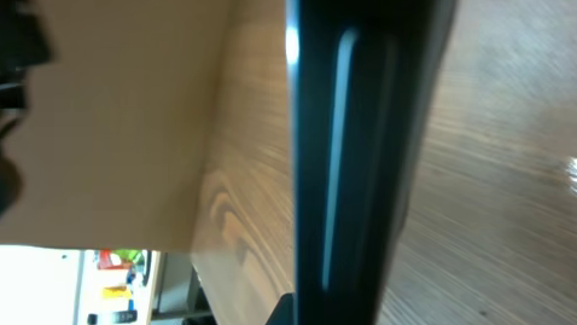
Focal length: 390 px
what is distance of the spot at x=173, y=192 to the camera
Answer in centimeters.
88
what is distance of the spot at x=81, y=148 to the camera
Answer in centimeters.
79
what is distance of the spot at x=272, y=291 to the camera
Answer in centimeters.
50
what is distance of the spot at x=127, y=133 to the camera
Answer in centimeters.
81
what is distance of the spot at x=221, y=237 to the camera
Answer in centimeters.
72
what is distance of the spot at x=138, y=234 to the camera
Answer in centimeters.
88
